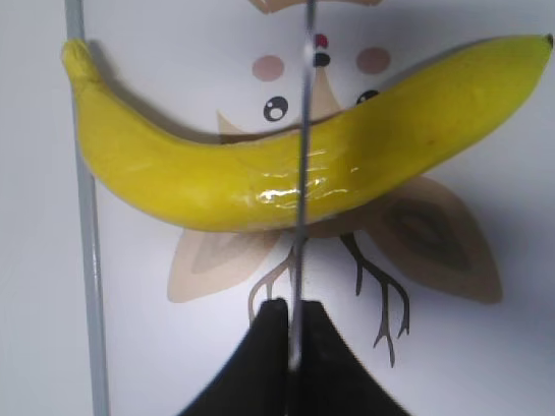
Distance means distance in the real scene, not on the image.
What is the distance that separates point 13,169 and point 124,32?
3.26 inches

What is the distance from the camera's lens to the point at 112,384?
232mm

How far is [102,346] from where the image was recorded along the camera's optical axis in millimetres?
230

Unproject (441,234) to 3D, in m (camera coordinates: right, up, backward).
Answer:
(0.067, -0.011, -0.203)

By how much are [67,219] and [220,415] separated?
18.3 centimetres

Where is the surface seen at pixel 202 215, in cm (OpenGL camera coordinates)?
(-2.8, -0.3, -18.6)

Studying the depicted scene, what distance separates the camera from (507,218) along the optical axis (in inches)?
7.84

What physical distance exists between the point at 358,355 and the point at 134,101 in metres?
0.145

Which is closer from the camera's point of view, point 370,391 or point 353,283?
point 370,391

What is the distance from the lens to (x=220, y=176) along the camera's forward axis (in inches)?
7.03

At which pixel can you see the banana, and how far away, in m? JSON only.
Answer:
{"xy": [210, 176], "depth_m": 0.179}

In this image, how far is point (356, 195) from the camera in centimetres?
17.4

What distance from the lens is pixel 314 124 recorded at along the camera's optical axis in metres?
0.207

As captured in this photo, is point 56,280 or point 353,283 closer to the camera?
point 353,283

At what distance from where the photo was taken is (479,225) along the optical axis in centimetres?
20.1

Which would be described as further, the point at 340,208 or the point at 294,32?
the point at 294,32

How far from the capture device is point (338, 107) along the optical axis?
0.671ft

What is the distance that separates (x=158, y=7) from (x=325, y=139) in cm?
9.8
